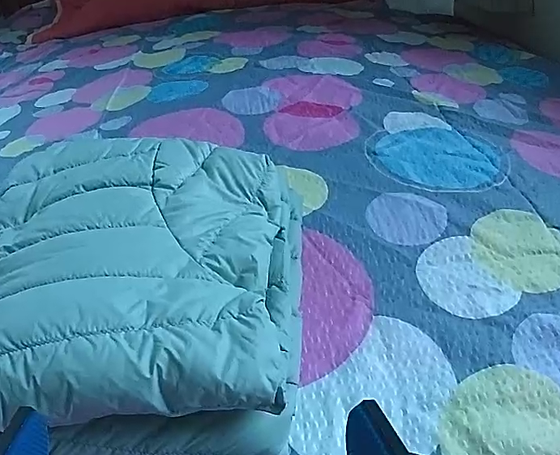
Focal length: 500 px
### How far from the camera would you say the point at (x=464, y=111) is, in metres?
0.642 m

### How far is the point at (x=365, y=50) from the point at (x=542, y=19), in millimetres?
432 mm

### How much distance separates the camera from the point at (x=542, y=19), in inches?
35.5 in

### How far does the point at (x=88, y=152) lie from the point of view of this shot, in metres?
0.394 m

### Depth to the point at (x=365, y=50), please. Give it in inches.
34.5 in

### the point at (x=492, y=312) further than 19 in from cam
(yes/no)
No

